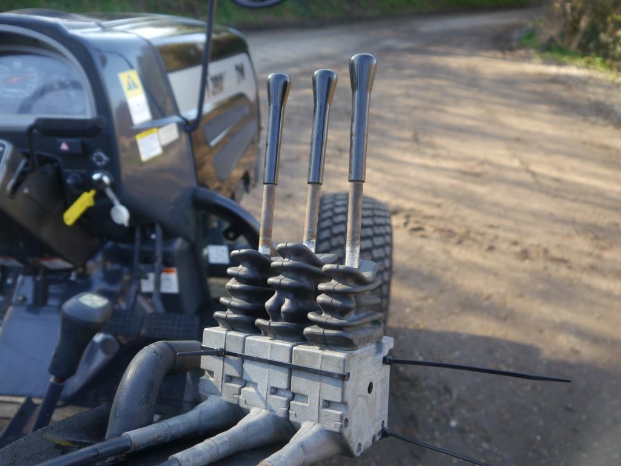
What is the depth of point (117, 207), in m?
0.90
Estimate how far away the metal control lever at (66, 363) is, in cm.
57.0
